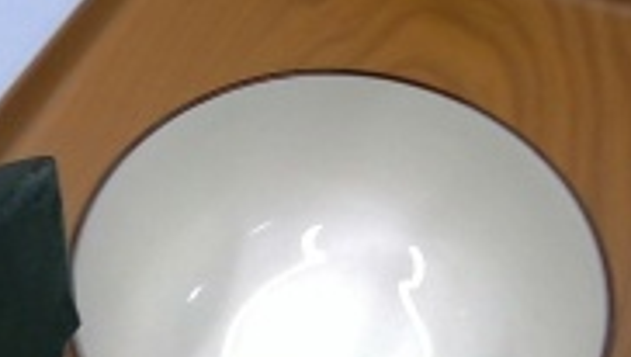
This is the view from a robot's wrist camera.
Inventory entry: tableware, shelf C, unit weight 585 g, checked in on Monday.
How far back from the lens is the surface at <5, 227> in centimeters?
Depth: 8.5cm.
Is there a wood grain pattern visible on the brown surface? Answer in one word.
Yes
Which is the closer of the two, the surface at <98, 105> or the surface at <372, 306>?
The surface at <372, 306> is closest.
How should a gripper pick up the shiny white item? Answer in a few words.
Gently, by its rim
Guess how far the bowl seen at <341, 303> is from the lens. [centimeters]
Looks like 20.3cm.
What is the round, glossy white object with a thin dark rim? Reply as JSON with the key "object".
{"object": "bowl"}
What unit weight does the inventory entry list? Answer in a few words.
585 g
